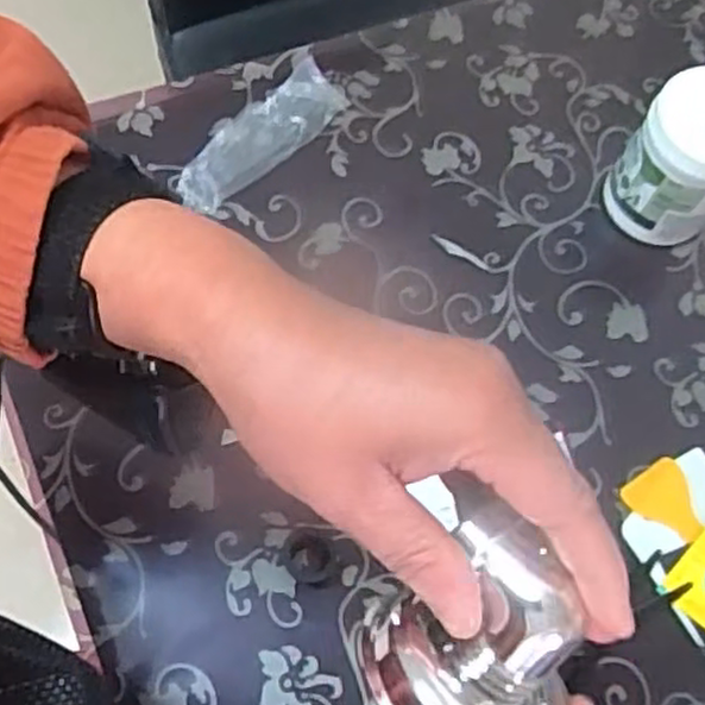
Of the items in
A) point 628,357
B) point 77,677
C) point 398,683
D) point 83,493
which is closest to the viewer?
point 398,683

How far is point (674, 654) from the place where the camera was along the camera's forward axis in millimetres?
534

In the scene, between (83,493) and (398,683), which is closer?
(398,683)

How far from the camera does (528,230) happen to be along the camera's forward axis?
2.152 ft

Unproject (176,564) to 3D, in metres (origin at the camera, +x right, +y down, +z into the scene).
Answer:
(-0.112, 0.134, 0.519)

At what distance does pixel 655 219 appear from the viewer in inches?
24.89

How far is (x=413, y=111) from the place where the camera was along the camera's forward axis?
68.6 cm

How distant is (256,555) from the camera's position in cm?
52.6

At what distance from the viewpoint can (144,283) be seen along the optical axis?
24.5 centimetres

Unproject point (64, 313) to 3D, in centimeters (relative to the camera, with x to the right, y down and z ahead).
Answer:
(-9.1, -1.1, 25.9)

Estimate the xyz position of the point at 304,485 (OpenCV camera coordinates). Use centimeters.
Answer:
(-1.4, 3.8, 23.6)

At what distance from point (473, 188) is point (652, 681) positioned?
0.37 metres

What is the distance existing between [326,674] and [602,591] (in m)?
0.31

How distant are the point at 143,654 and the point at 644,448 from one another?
357 millimetres

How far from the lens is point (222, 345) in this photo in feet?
0.78

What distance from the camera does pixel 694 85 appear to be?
601 millimetres

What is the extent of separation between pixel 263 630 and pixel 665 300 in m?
0.38

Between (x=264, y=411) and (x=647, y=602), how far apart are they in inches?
15.73

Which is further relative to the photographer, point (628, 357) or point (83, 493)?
point (628, 357)

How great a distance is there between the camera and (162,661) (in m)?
0.49

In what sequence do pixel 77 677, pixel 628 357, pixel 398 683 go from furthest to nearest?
pixel 628 357 → pixel 77 677 → pixel 398 683

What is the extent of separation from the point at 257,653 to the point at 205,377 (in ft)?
1.03
